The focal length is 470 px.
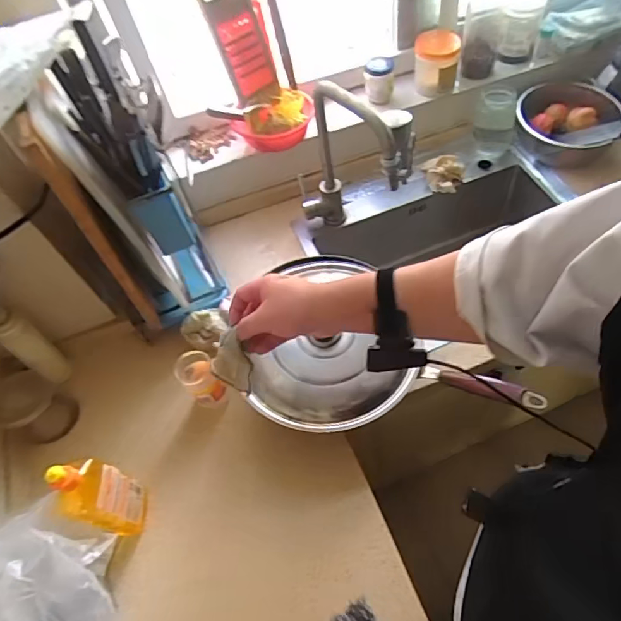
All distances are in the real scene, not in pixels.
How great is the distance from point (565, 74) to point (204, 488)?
4.141 ft

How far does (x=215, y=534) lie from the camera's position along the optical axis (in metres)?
0.742

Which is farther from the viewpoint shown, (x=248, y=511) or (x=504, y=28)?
(x=504, y=28)

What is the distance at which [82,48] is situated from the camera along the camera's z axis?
2.210 feet

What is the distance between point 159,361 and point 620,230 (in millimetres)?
893

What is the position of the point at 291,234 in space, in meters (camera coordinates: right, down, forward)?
(-0.037, -0.176, 1.161)

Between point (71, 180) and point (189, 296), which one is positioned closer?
point (71, 180)

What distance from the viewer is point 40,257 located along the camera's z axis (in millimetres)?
848

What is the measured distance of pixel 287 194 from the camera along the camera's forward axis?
1.161m

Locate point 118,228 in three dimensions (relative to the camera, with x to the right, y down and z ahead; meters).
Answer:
(-0.277, -0.116, 0.750)

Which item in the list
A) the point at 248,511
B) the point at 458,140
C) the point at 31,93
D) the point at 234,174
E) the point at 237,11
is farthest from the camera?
the point at 458,140

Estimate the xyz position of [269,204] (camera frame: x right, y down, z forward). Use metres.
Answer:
(-0.088, -0.243, 1.160)

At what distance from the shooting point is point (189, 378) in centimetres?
83.9

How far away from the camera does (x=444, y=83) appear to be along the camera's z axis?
1117 millimetres

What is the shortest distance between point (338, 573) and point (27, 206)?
2.392 ft

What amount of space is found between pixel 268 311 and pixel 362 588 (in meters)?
0.445

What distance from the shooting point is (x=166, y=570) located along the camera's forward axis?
2.351 ft

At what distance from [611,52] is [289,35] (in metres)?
0.885

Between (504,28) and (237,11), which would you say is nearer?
(237,11)

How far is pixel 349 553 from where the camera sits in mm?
689

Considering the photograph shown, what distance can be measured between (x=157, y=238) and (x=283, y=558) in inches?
21.61

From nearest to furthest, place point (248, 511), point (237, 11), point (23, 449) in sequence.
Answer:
point (248, 511), point (23, 449), point (237, 11)

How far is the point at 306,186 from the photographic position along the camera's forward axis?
3.811ft
